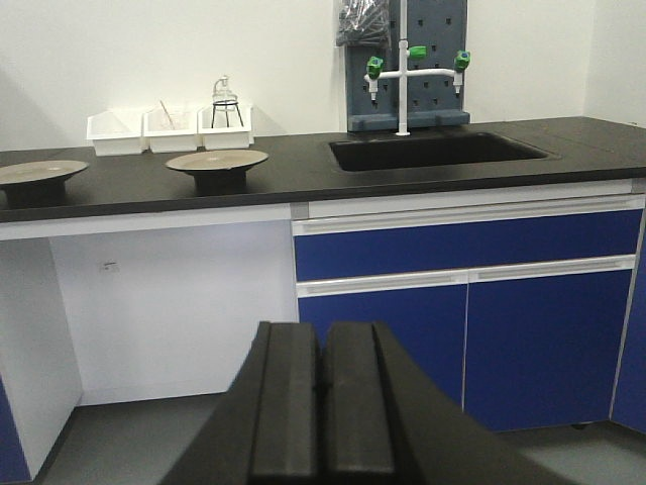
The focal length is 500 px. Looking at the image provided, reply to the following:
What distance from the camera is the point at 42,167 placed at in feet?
3.737

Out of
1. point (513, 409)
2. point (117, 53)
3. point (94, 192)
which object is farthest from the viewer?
point (117, 53)

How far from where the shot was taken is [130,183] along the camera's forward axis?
3.744ft

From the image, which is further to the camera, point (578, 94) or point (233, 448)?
point (578, 94)

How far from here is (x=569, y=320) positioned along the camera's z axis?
1176 mm

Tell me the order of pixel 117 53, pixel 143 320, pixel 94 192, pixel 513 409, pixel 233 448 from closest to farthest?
pixel 233 448
pixel 94 192
pixel 513 409
pixel 143 320
pixel 117 53

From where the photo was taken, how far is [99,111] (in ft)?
5.418

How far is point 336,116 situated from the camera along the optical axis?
171.2cm

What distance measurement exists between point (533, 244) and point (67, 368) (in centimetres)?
131.2

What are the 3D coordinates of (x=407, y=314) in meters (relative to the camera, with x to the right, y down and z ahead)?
(0.195, 0.199, 1.142)

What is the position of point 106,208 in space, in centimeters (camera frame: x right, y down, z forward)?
(-42.4, -3.8, 99.1)

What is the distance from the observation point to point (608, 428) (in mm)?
1342

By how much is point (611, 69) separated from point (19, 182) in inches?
67.15

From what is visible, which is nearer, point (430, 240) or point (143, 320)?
point (430, 240)

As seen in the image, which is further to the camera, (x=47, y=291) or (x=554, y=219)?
(x=47, y=291)

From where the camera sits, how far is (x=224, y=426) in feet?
0.259

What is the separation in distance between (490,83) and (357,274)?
0.994 meters

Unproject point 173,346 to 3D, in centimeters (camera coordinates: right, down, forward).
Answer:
(-45.0, 35.8, 152.3)

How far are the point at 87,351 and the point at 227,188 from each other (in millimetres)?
812

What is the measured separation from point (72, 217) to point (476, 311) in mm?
887

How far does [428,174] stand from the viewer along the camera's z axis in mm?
1089

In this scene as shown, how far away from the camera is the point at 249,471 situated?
69mm

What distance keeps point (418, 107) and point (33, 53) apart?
1241mm
